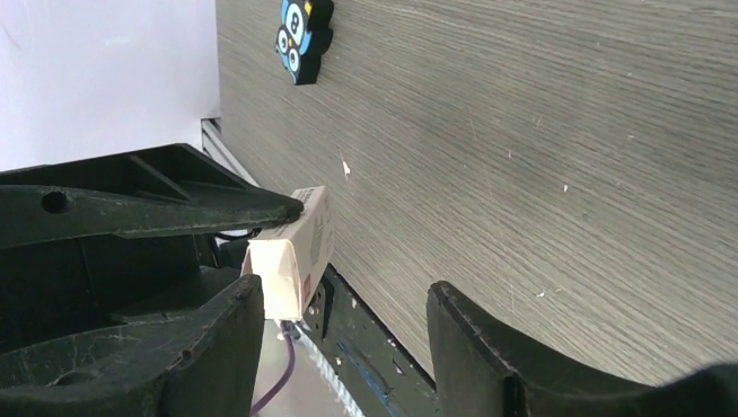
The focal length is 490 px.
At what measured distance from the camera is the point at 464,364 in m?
0.10

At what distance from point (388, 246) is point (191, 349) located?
272mm

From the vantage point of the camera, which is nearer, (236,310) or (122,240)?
(236,310)

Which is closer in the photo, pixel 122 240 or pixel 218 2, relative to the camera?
pixel 122 240

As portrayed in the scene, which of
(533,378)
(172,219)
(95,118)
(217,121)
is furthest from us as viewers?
(217,121)

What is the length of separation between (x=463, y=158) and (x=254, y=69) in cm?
31.7

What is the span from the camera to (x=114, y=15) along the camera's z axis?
594 millimetres

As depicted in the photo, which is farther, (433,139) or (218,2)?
(218,2)

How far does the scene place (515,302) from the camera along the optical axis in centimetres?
25.7

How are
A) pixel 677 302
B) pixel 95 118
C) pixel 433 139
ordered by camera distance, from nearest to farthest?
1. pixel 677 302
2. pixel 433 139
3. pixel 95 118

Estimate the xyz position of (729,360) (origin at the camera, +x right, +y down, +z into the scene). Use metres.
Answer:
(0.133, 0.056, 0.180)

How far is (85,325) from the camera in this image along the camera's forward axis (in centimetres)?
17.4

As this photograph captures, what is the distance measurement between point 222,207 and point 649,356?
179mm

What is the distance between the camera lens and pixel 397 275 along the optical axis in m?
0.35

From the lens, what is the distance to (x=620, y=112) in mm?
192

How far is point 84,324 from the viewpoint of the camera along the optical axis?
0.17m

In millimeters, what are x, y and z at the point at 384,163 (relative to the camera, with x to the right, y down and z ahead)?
(10, -30, 337)

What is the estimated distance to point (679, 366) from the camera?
0.19m

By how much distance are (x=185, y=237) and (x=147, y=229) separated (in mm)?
57

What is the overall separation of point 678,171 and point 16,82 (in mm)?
677

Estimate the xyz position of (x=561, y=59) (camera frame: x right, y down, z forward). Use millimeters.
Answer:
(81, -63, 209)

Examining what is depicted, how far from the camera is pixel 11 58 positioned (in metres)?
0.56

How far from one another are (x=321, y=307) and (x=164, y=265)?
0.831ft
